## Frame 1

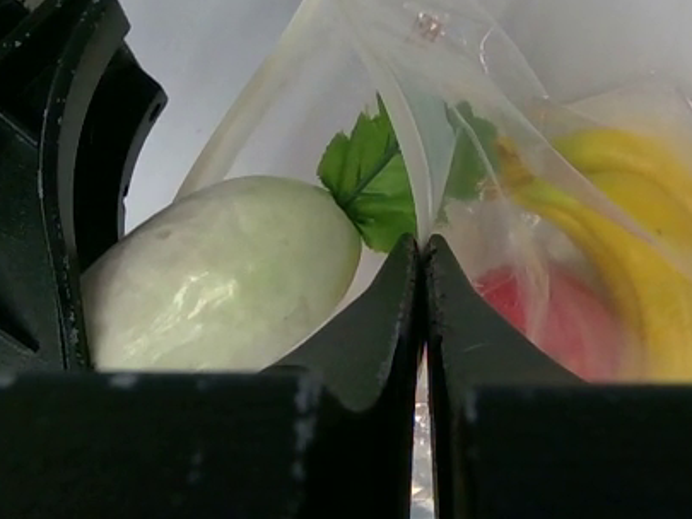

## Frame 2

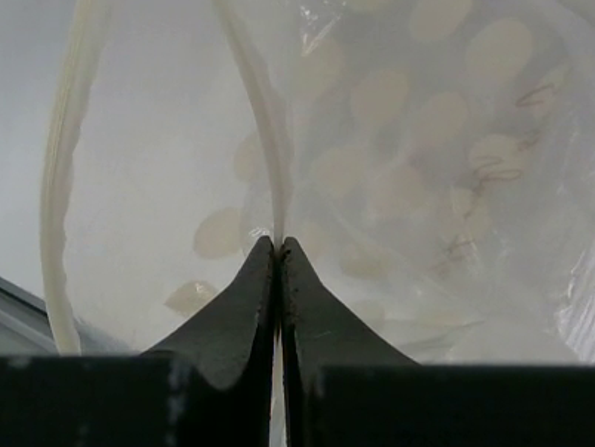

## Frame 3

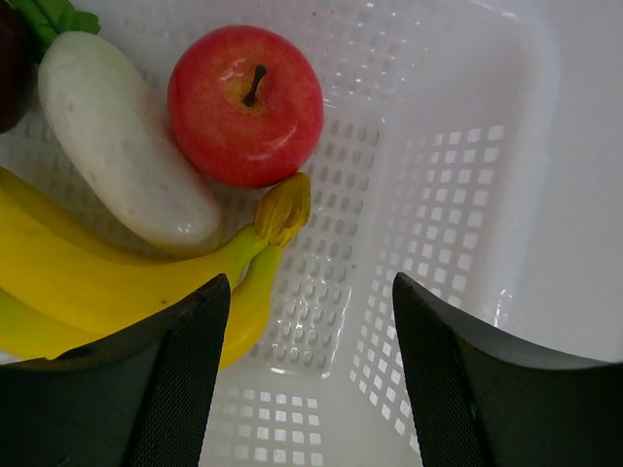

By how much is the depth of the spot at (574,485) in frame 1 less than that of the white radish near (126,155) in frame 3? 15.2 centimetres
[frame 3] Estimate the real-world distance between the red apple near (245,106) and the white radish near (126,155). Approx. 6.4 centimetres
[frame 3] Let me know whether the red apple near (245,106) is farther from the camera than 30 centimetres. No
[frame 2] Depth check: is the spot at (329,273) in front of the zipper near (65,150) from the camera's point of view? Yes
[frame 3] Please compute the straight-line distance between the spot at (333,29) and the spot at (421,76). Approx. 5.9 centimetres
